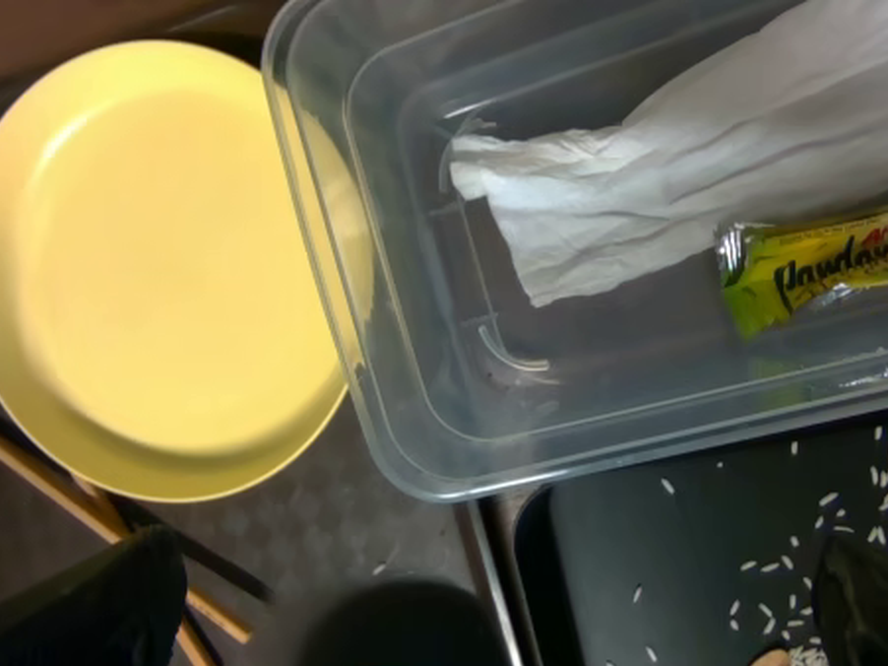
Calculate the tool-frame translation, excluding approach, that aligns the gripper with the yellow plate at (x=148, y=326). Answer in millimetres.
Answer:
152 millimetres to the left, then 35 millimetres down
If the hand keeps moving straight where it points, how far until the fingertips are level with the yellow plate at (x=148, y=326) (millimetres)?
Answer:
187 millimetres
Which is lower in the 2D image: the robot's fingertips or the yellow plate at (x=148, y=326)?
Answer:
the robot's fingertips
